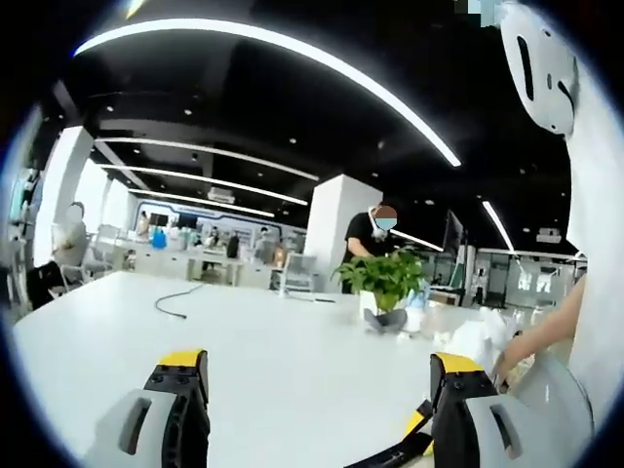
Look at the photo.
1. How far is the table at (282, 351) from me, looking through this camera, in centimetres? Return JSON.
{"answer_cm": 45.8}
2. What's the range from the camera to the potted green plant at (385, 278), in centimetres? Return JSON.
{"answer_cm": 75.5}
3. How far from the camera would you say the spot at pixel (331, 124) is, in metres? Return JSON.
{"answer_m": 2.250}
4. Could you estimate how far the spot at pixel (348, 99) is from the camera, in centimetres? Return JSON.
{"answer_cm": 179.1}
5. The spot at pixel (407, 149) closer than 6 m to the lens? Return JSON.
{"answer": true}
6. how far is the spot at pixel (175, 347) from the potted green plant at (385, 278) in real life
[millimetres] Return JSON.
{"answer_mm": 708}
